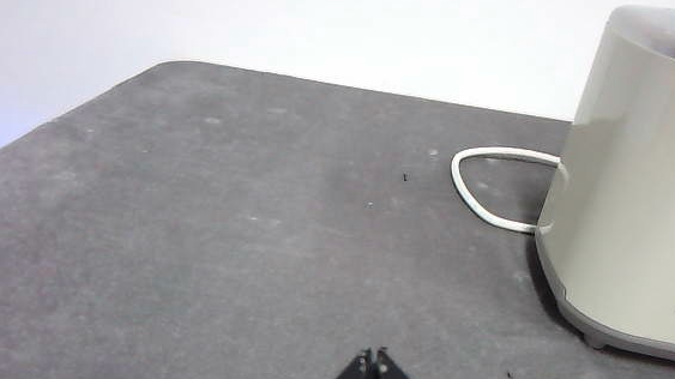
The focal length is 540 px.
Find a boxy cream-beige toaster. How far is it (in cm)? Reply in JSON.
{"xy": [651, 186], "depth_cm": 27.9}
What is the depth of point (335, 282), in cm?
36.0
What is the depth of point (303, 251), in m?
0.386
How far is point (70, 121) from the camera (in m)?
0.517
